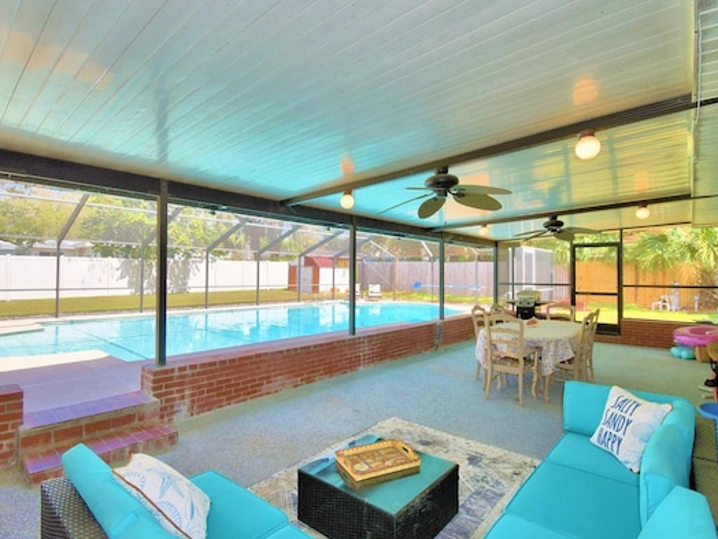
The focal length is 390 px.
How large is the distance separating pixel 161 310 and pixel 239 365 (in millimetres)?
1035

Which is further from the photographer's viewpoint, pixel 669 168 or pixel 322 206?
pixel 322 206

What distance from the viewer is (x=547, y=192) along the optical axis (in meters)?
5.15

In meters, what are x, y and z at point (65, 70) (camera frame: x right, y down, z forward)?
(-1.51, -1.02, 1.99)

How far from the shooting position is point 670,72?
83.6 inches

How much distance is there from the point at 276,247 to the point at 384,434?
9244mm

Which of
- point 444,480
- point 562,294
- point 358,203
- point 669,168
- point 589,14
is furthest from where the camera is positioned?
point 562,294

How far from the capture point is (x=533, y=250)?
37.0 feet

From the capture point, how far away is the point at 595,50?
6.24 ft

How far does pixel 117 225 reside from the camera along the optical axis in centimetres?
902

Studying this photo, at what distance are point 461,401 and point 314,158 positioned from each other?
321 centimetres

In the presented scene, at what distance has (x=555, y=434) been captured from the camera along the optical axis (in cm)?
372

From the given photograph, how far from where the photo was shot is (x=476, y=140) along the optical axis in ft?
10.4

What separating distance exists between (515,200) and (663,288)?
5135 millimetres

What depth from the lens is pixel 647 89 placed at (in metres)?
2.32

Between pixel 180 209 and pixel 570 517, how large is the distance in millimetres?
8203

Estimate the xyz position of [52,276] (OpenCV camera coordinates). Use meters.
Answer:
(-7.47, 0.17, 9.43)

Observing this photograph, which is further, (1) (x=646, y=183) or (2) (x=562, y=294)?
(2) (x=562, y=294)

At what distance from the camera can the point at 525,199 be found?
5596mm

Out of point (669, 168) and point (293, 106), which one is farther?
point (669, 168)

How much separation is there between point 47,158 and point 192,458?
2835 mm

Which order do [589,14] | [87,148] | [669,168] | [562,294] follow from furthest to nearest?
[562,294] > [669,168] > [87,148] > [589,14]

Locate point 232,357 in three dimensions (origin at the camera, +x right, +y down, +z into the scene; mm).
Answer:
(-1436, 991, 4410)
